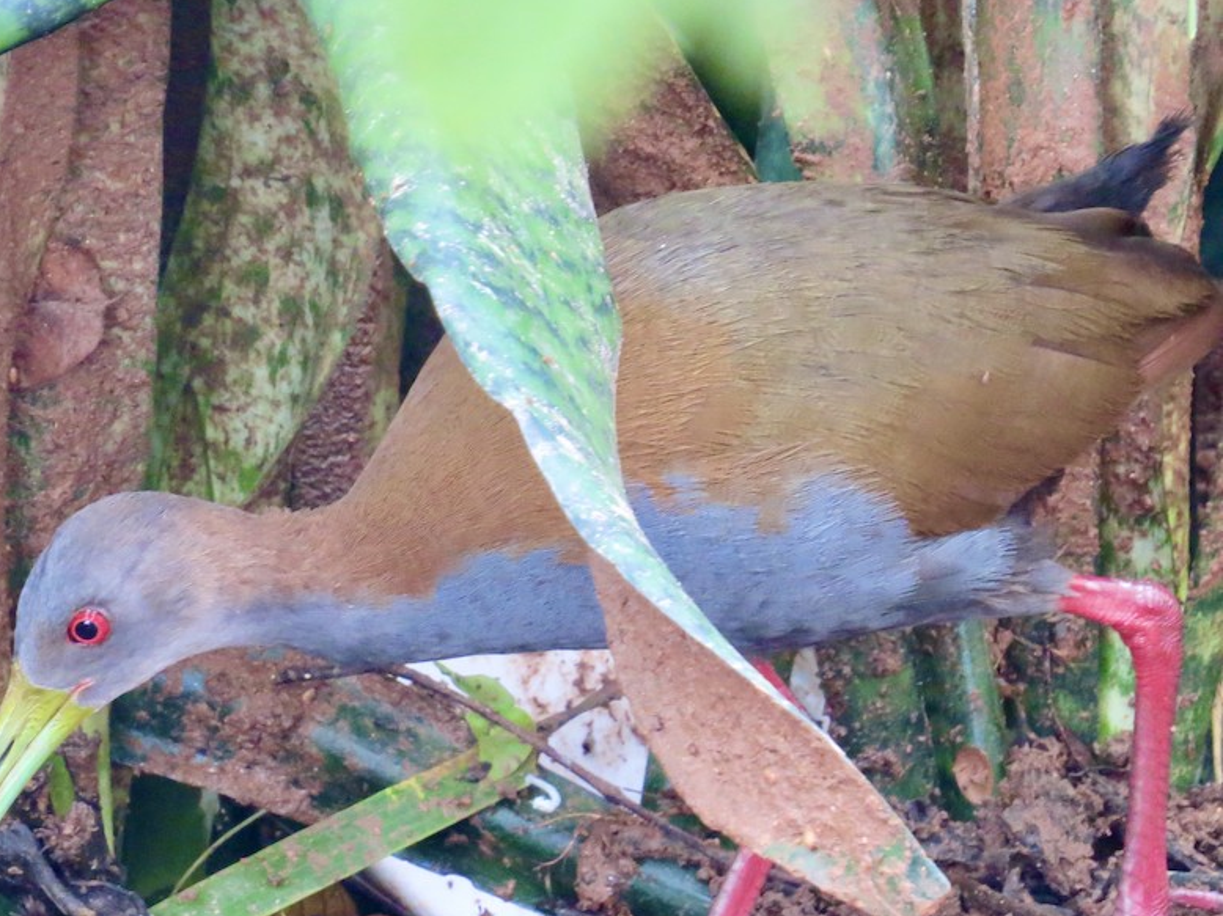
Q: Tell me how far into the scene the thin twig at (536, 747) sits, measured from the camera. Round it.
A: 75 cm.
